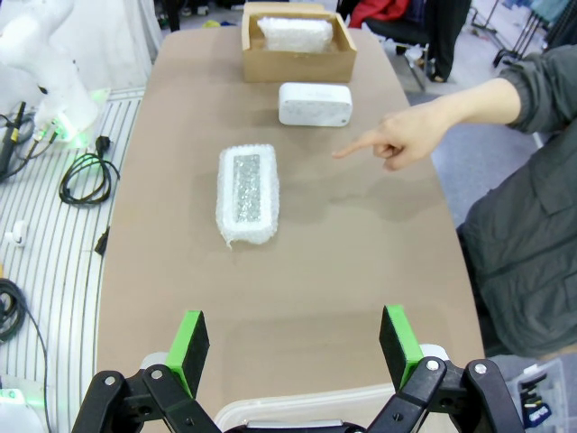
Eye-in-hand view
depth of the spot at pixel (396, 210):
54.8 cm.
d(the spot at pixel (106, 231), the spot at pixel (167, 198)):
20.0 cm.
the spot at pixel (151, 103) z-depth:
63.9 cm.
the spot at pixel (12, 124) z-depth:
69.1 cm.
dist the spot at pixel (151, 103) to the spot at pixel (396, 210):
54.7 cm.
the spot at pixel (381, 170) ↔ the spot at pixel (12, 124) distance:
101.6 cm.
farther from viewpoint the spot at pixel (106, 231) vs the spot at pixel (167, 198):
The spot at pixel (106, 231).
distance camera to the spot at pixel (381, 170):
58.7 cm.
